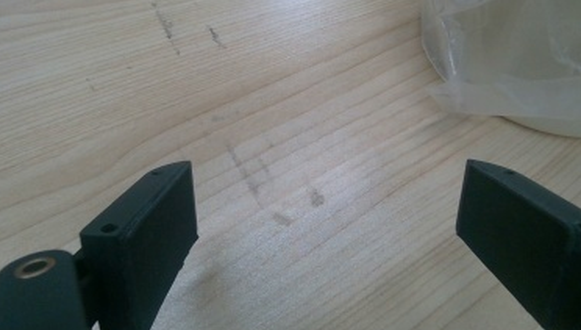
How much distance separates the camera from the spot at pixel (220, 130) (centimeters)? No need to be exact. 15
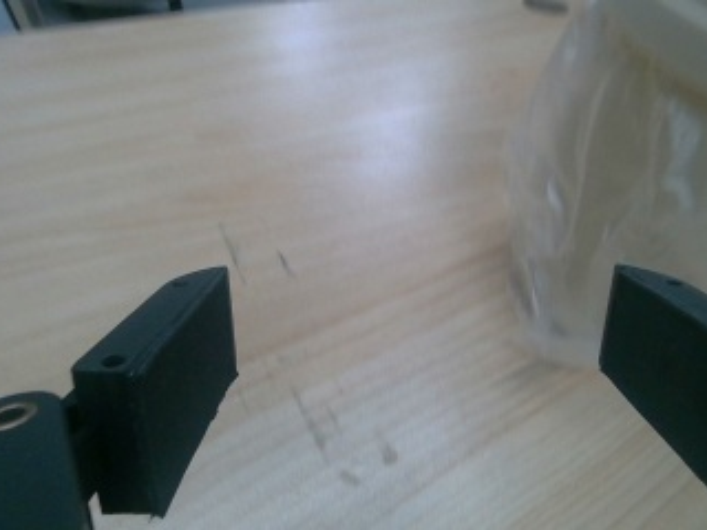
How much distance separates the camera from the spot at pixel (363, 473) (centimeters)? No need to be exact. 17
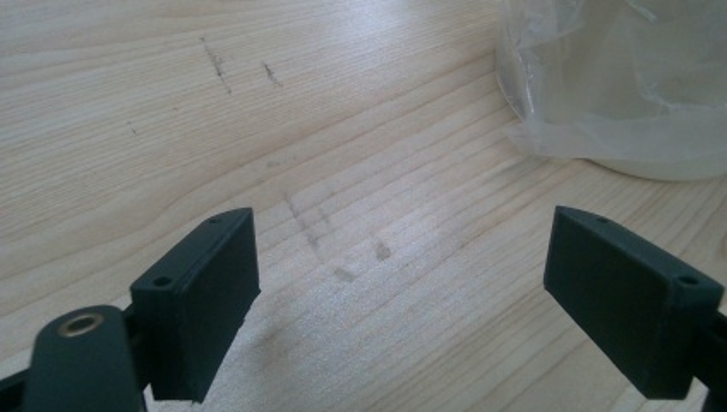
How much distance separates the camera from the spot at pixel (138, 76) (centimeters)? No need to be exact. 17
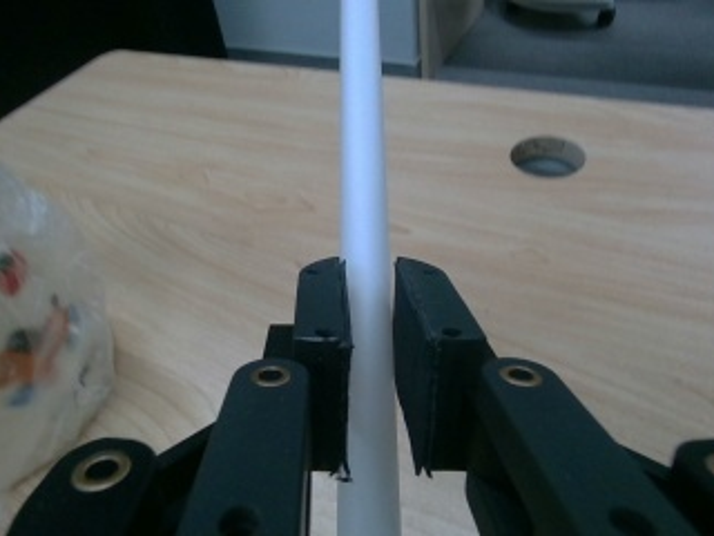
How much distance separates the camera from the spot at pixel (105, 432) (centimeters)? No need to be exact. 24
